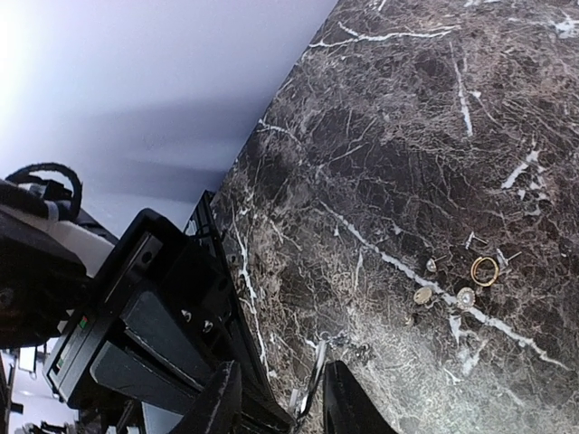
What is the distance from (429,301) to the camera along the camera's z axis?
20.8 centimetres

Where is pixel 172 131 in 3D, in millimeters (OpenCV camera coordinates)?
(-202, -160, 538)

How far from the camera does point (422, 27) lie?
0.28 meters

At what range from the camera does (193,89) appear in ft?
1.66

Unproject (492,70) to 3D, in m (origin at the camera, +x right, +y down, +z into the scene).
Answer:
(0.182, -0.127, 0.204)

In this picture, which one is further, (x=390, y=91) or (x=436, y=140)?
(x=390, y=91)

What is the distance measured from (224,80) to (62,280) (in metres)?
0.52

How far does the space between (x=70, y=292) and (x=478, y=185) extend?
25.0 centimetres

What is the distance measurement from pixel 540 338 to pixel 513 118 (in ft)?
0.52

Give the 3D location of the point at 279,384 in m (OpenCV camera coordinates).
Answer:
(-0.002, 0.181, 0.303)

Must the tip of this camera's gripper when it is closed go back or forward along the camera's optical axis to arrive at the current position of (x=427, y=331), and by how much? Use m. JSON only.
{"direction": "forward", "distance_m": 0.107}

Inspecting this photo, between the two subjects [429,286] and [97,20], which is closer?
[429,286]

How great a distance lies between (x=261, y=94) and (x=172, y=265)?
0.48 metres

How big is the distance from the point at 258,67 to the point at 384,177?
0.37 metres

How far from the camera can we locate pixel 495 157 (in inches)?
7.57

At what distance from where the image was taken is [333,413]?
6.4cm

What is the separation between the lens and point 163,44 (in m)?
0.45

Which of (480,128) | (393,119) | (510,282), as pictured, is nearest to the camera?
(510,282)

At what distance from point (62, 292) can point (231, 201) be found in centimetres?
45.1

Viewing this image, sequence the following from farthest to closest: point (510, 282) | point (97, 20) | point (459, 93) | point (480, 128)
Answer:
point (97, 20) > point (459, 93) > point (480, 128) > point (510, 282)

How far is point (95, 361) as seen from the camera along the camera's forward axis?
0.10 meters

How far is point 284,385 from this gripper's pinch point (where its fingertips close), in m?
0.24

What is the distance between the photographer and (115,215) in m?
0.59

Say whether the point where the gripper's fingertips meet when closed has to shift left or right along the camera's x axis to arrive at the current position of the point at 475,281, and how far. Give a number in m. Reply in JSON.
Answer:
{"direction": "right", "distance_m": 0.133}

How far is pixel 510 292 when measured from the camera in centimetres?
16.0

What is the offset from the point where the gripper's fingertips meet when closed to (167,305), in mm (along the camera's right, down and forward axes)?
(-44, -18, 17)
